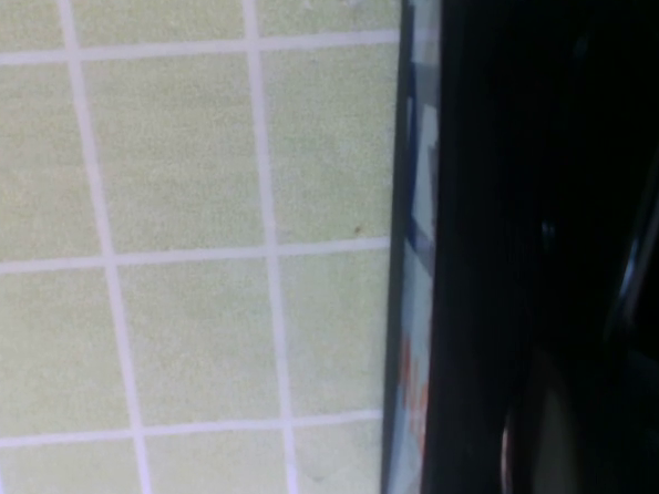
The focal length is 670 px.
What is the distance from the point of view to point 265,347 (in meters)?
0.171

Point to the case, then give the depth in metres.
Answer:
(418, 266), 0.157 metres

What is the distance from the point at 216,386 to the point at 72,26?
0.091 metres

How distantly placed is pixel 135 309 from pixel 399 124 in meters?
0.078

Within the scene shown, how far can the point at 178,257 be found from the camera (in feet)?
0.536

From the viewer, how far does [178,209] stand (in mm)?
160

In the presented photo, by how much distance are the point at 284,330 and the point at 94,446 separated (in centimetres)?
6.0

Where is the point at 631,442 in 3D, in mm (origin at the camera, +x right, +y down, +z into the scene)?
(37, 24, 82)

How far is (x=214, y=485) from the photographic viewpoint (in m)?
0.182

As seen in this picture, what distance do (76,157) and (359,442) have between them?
0.331 ft

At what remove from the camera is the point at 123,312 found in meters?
0.167

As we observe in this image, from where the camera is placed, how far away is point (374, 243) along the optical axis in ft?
0.537

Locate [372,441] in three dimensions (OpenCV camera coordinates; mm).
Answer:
(12, 52, 179)

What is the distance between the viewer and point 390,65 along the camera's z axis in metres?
0.153

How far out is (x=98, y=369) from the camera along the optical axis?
0.171 m

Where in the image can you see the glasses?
(543,459)
